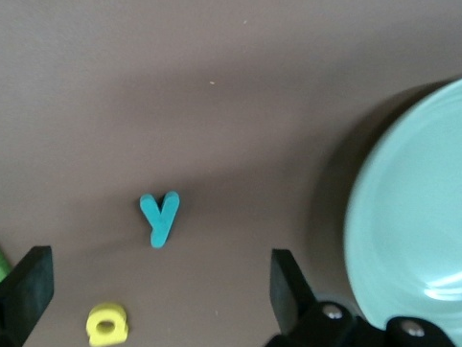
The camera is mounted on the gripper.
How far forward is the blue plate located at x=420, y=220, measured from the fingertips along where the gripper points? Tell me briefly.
7.7 cm or so.
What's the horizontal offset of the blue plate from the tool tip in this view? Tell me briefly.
Maybe 16.5 cm to the right.
